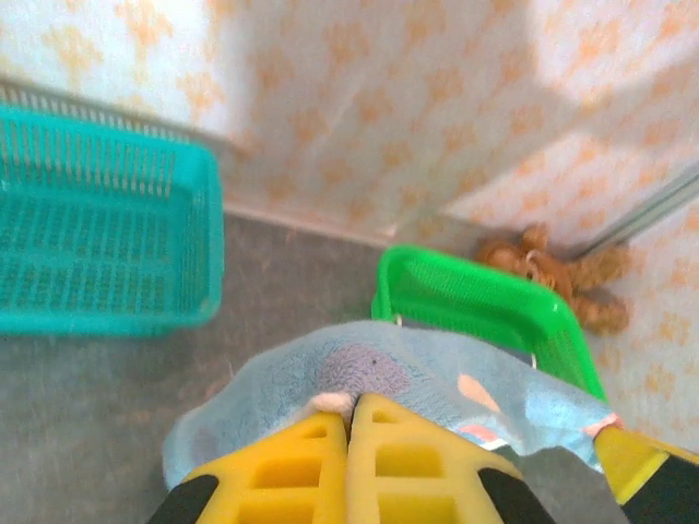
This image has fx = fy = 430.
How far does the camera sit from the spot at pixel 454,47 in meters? 0.518
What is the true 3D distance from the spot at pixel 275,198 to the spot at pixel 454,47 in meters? 0.343
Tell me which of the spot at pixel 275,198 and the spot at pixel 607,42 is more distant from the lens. spot at pixel 275,198
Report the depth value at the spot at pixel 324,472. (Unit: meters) 0.065
